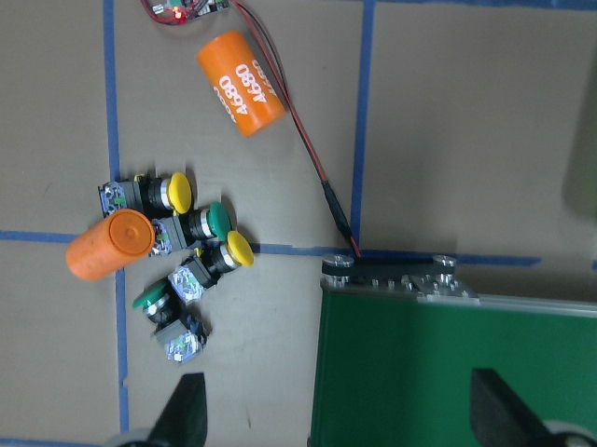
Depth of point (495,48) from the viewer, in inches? approx. 16 in
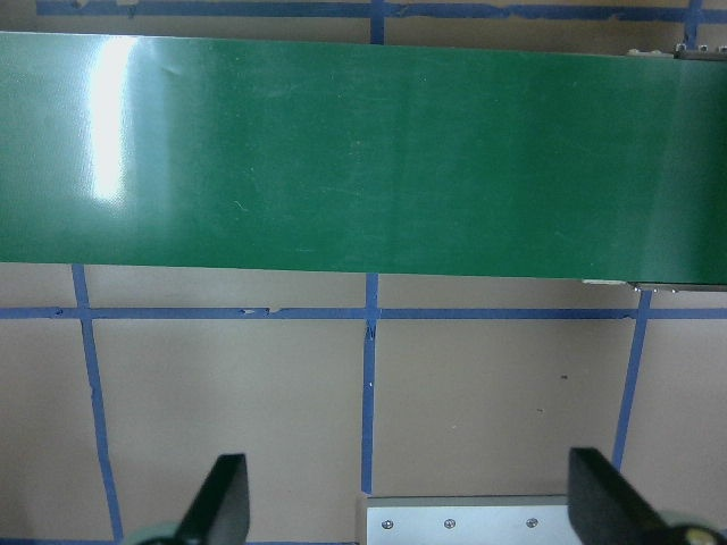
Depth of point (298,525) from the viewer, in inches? approx. 20 in
